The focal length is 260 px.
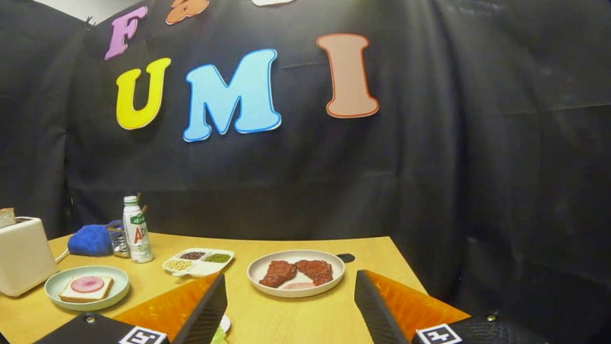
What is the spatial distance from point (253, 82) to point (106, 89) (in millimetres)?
710

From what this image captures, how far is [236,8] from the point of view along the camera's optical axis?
2.017 ft

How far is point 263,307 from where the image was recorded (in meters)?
0.330

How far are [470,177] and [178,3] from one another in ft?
3.749

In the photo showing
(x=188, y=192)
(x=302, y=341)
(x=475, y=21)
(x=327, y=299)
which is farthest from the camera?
(x=188, y=192)

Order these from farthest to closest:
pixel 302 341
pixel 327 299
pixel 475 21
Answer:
pixel 475 21 > pixel 327 299 > pixel 302 341

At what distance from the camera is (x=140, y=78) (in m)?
0.739

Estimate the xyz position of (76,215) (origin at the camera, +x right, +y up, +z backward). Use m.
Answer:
(-1.025, -0.227, -0.808)

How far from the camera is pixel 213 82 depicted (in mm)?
660

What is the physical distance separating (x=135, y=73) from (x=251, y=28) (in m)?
0.496

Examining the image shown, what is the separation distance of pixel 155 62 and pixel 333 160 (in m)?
0.721

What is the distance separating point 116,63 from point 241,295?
109.2 cm

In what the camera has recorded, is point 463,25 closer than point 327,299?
No

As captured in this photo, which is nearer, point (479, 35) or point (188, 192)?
point (479, 35)

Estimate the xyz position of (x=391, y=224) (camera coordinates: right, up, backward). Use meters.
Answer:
(0.212, -0.147, -0.599)

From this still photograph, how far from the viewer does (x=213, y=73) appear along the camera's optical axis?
2.166ft

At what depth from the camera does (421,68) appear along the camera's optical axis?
512 mm

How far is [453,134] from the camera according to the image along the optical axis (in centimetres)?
52.9

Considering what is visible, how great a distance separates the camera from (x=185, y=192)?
0.684 m

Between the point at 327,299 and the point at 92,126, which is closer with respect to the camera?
the point at 327,299

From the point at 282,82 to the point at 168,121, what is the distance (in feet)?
1.246

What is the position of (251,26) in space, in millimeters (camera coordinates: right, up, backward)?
(-148, 474, -617)

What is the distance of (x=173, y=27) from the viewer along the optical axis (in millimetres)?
698
